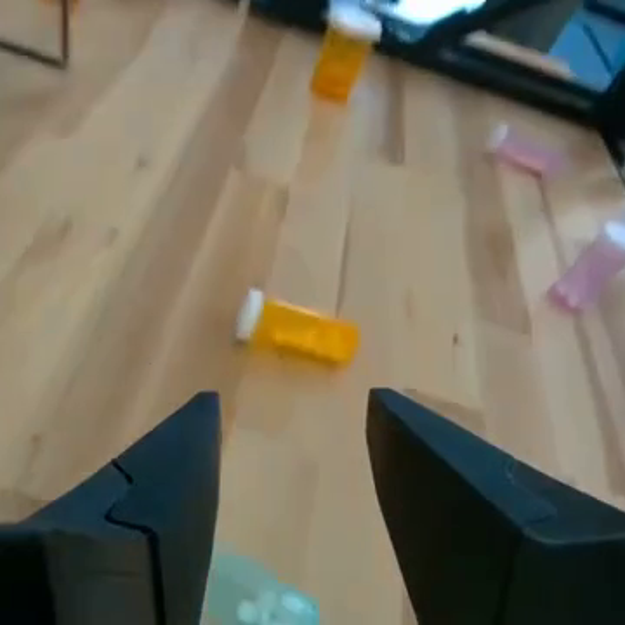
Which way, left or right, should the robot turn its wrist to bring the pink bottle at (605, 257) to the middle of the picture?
right
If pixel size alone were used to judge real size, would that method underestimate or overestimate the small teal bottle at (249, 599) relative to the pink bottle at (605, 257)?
overestimate
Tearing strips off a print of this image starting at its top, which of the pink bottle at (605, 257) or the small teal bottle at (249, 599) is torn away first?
the pink bottle
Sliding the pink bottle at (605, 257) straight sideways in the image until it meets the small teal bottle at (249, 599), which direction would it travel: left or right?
left
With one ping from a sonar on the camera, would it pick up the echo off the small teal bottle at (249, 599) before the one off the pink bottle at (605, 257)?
yes
